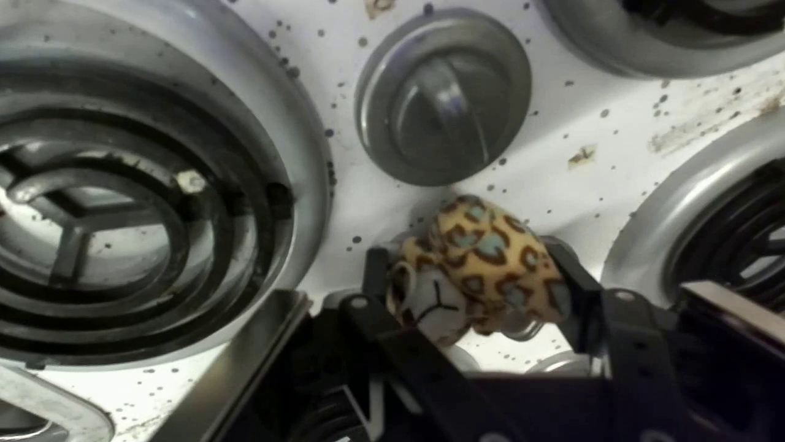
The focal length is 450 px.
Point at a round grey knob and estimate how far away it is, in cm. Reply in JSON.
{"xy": [445, 80], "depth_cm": 11.7}
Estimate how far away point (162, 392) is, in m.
0.184
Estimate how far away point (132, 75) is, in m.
0.104
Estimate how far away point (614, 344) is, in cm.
9.4
